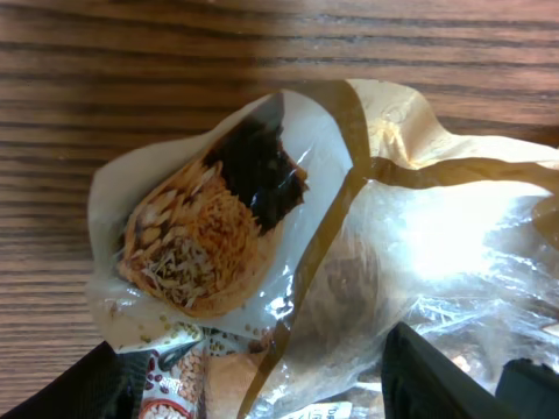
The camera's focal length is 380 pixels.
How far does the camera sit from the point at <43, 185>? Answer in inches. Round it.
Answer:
3 in
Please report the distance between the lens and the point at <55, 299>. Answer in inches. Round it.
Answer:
4 in
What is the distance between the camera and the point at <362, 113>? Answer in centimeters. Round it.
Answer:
8 cm
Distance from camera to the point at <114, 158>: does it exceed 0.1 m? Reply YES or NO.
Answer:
NO
